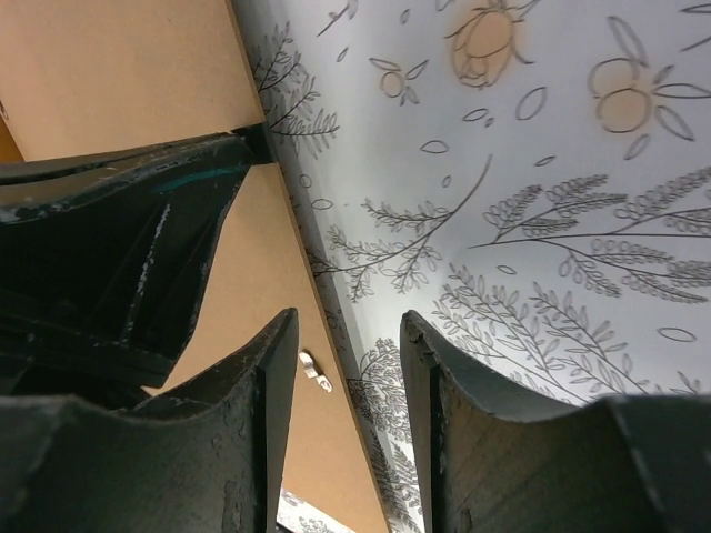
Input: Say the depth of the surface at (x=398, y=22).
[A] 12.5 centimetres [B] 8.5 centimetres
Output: [A]
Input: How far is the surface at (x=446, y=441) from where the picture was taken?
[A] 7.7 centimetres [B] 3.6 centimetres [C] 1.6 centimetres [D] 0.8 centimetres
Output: [A]
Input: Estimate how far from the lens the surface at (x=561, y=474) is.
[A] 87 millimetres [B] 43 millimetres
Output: [B]
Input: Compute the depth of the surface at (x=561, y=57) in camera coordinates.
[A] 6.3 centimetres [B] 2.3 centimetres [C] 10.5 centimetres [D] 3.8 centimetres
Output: [C]
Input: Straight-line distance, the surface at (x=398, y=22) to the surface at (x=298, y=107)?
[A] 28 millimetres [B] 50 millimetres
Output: [B]
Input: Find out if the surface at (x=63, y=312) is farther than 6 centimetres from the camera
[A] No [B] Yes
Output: [B]
